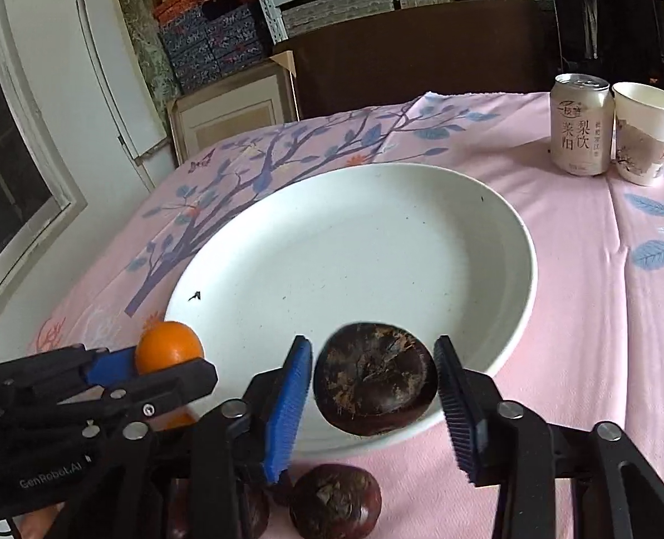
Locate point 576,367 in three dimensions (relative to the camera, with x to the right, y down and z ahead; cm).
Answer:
(13.0, 5.5, 14.5)

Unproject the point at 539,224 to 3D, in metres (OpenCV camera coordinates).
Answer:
(0.159, -0.034, 0.228)

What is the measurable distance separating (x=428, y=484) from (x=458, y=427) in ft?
0.29

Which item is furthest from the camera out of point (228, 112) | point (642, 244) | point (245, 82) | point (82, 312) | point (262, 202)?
point (228, 112)

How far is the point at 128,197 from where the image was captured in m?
1.26

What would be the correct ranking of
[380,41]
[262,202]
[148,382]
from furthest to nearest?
[380,41] → [262,202] → [148,382]

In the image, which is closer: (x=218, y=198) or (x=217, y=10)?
(x=218, y=198)

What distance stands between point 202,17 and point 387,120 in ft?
4.07

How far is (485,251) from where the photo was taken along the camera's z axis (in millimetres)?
212

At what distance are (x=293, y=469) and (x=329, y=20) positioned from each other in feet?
4.02

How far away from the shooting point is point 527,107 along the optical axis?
1.211ft

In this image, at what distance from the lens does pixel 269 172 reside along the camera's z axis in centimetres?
44.8

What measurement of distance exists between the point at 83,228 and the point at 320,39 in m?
1.12

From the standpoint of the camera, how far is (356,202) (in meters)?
0.30

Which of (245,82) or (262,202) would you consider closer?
(262,202)

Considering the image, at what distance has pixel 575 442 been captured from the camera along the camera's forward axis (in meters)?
0.06

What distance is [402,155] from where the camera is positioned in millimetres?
367

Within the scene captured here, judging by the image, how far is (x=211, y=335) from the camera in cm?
24.2

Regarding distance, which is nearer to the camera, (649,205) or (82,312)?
(649,205)

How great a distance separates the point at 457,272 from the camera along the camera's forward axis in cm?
21.8

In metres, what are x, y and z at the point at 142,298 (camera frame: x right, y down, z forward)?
(-0.207, 0.033, 0.331)

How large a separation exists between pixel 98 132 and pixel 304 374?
57.98 inches

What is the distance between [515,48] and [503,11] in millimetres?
120
